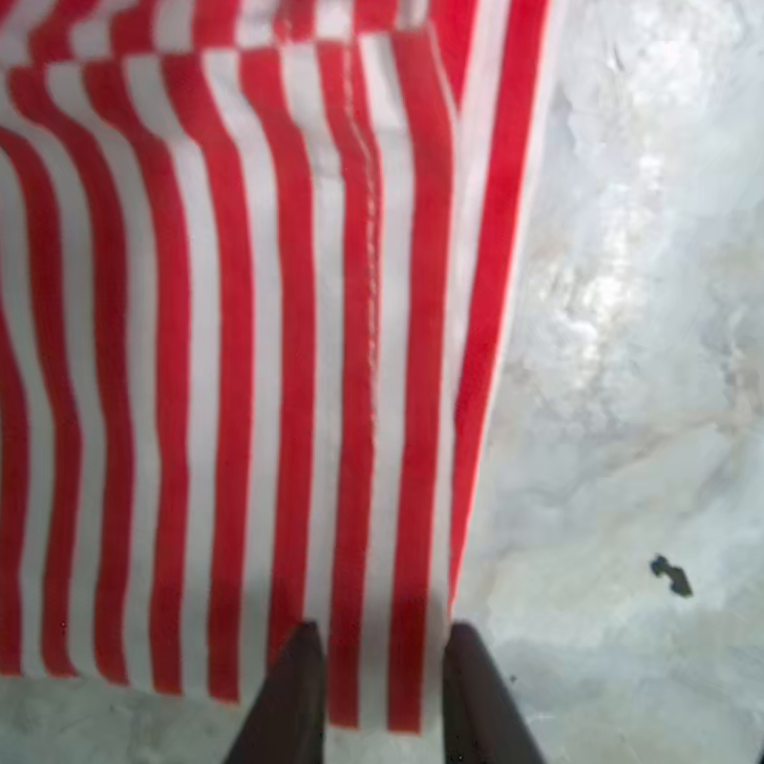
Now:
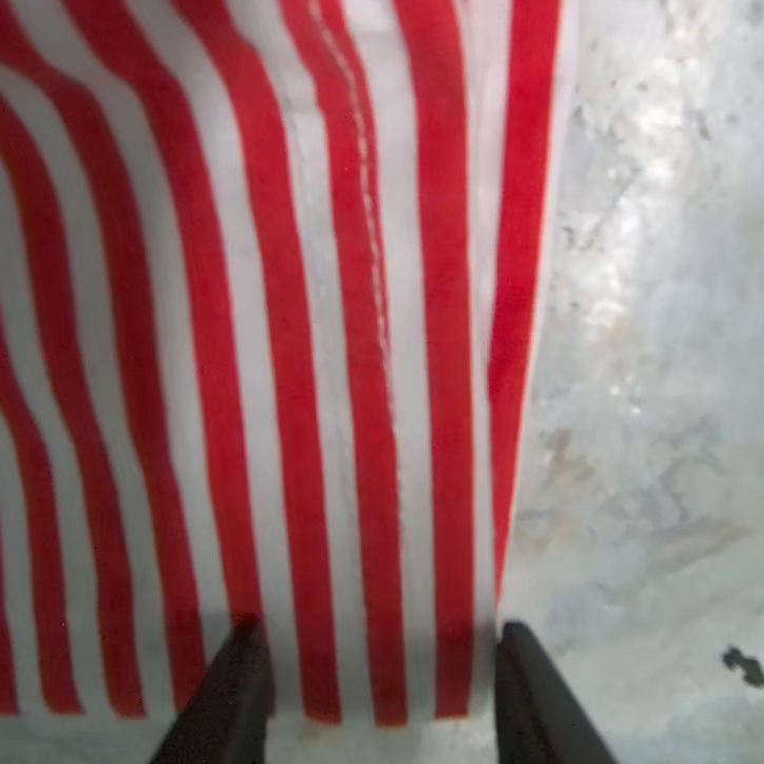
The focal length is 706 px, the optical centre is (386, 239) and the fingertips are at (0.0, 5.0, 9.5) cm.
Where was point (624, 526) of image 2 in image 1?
[559, 429]
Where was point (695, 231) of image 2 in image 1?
[613, 152]
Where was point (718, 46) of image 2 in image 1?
out of view
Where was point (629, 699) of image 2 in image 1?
[566, 606]
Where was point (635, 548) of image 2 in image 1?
[569, 451]
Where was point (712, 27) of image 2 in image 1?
out of view
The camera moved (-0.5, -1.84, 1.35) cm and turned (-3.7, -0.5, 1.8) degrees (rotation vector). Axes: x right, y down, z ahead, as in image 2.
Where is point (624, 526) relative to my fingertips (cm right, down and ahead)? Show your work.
Same point in image 1: (559, 429)
Lens distortion: small
With the camera's turn undone = (559, 429) rotated by (3.7, 0.5, -1.8) degrees = (568, 376)
Shift in y = 376 - 526 = -150 px
Pixels from centre = 376 - 239 = 137 px
Depth = (focal length · move down - pixels from centre · move ahead) / shift = (706 · (-1.84) - 137 · 1.35) / (-150) = (-1299.04 - 184.95) / (-150) = -1483.99 / (-150) = 9.9 cm
Right of the camera ≈ 3.3 cm
Down from the camera ≈ 3.8 cm
Offset = (right, down, depth) - fingertips = (3.3, 3.8, 9.9) - (0.0, 5.0, 9.5) = (3.3, -1.2, 0.4) cm
Between the fingers? maybe
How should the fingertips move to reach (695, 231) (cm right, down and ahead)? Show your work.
Same point in image 1: (613, 152)
Lens distortion: small
With the camera's turn undone = (613, 152) rotated by (3.7, 0.5, -1.8) degrees = (619, 98)
Shift in y = 98 - 231 = -133 px
Pixels from centre = 98 - 239 = -141 px
Depth = (focal length · move down - pixels from centre · move ahead) / shift = (706 · (-1.84) - (-141) · 1.35) / (-133) = (-1299.04 - (-190.35)) / (-133) = -1108.69 / (-133) = 8.3 cm
Right of the camera = (x - centre x) · depth / focal length = (695 - 386) · 8.3 / 706 = 3.6 cm
Down from the camera = (y - centre y) · depth / focal length = (231 - 239) · 8.3 / 706 = -0.1 cm
Offset = (right, down, depth) - fingertips = (3.6, -0.1, 8.3) - (0.0, 5.0, 9.5) = (3.6, -5.1, -1.2) cm
Between the fingers? no
